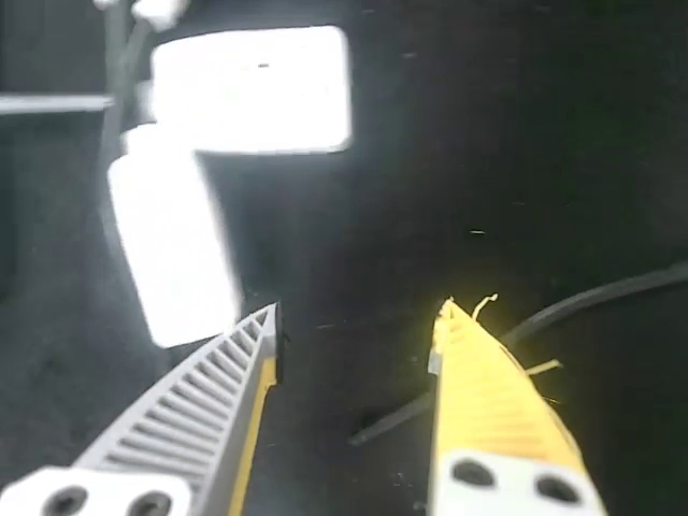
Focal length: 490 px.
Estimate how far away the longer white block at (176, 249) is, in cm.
12.6
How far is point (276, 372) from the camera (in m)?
0.117
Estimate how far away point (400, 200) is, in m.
0.150
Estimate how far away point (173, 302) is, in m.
0.124
